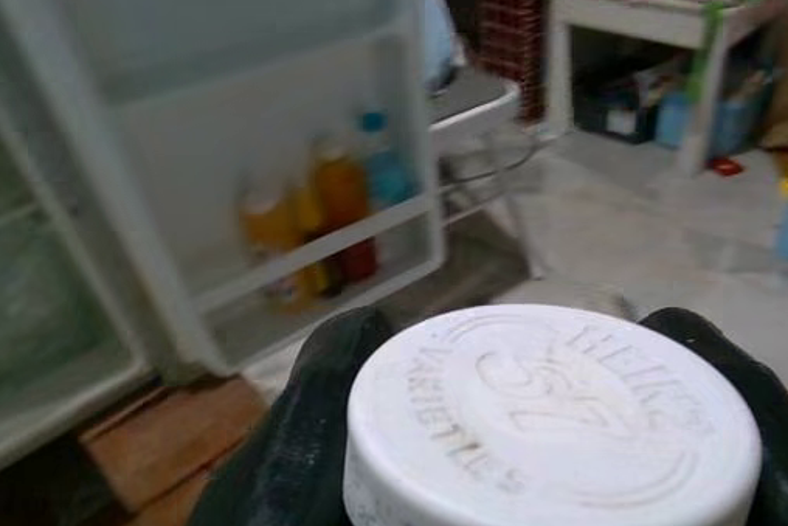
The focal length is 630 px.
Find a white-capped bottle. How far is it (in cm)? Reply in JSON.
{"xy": [552, 470], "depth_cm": 5.6}
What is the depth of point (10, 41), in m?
0.55
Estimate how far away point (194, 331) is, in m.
0.74
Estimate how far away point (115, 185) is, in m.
0.61
